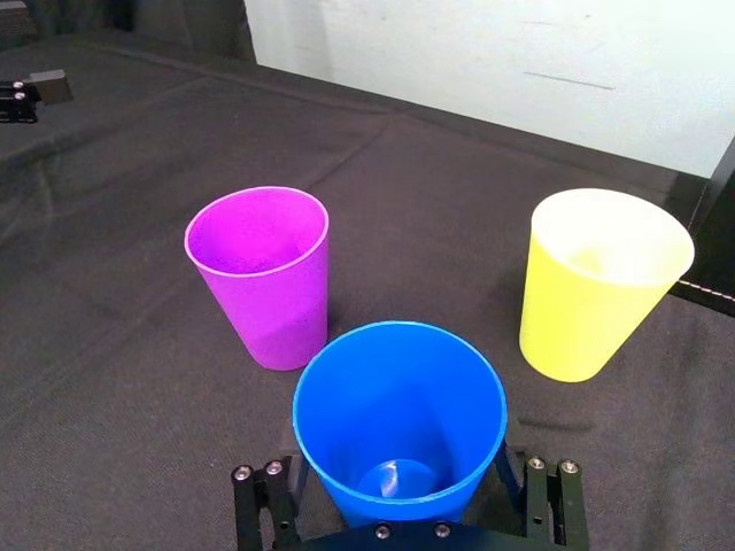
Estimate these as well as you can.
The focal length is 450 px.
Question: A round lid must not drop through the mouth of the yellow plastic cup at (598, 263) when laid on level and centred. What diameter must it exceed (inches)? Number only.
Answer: 2

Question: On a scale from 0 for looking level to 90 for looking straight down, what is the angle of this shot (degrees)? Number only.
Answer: 44

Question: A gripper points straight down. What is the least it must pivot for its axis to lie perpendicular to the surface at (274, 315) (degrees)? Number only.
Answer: 82

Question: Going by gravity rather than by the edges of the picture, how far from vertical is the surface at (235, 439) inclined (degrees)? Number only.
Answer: 90

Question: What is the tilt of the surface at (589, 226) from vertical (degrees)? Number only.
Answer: 5

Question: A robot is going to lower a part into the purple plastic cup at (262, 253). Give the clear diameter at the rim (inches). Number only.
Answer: 2

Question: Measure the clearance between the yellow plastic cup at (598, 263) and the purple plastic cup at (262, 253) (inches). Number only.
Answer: 3

